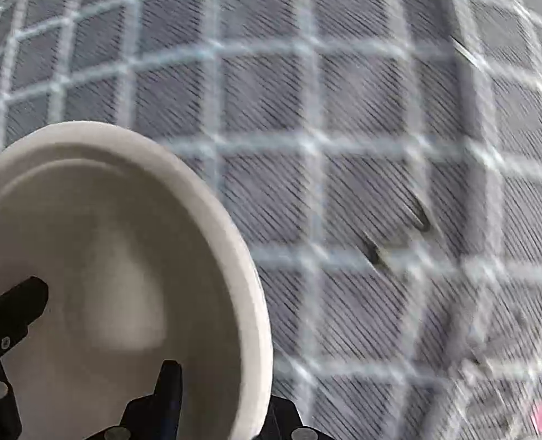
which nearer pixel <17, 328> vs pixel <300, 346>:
Pixel <17, 328>.
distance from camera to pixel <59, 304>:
12.7 cm.
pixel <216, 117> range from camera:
16.9 cm.
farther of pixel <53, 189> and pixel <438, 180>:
Pixel <438, 180>.
